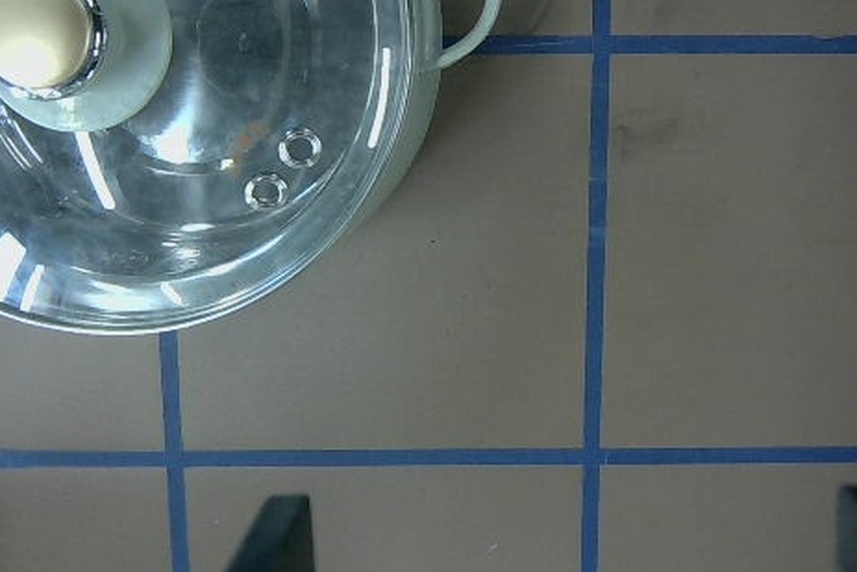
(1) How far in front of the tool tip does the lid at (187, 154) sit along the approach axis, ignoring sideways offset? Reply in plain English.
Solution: Along the tool axis, the lid at (187, 154) sits beyond the tool tip by 212 millimetres.
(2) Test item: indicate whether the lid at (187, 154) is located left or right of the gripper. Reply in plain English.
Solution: In the photo, the lid at (187, 154) is found to the left of the gripper.
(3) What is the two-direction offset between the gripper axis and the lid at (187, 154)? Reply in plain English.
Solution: In the gripper frame, pointing the fingers straight at the lid at (187, 154) calls for a shift of 148 millimetres left and 55 millimetres up.
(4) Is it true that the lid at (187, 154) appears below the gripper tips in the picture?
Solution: No.
